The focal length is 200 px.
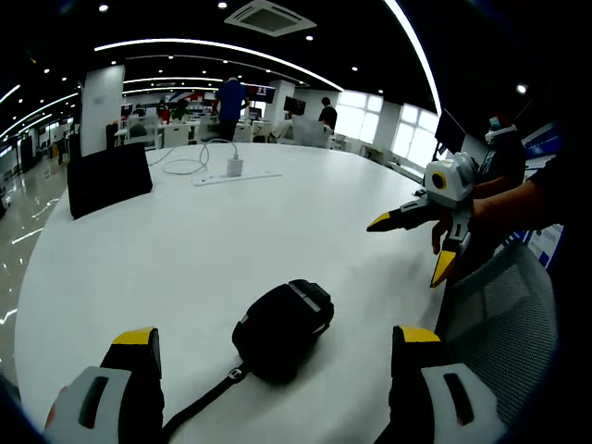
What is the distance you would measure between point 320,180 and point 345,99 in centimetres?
637.1

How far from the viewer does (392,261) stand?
12.96 inches

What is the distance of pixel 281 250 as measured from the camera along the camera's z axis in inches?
11.79

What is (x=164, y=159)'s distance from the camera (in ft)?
1.976

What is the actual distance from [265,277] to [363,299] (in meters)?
0.138

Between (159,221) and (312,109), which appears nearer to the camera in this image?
(159,221)

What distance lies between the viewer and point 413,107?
3.738 metres

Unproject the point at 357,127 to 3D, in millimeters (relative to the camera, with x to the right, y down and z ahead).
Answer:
(2202, -3301, 5188)

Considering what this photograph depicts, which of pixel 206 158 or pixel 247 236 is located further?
pixel 206 158

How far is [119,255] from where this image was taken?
0.696 feet

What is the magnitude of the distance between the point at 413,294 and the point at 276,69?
6408mm

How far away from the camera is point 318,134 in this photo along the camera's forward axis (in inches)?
78.65

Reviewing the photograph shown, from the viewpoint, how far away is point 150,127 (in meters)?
2.156

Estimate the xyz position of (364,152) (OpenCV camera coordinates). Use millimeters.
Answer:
(2194, -2278, 4872)

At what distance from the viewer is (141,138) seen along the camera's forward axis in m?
2.127

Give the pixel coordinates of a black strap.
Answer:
(199, 407)

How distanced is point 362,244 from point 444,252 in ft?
0.561

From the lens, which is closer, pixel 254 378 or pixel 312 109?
pixel 254 378
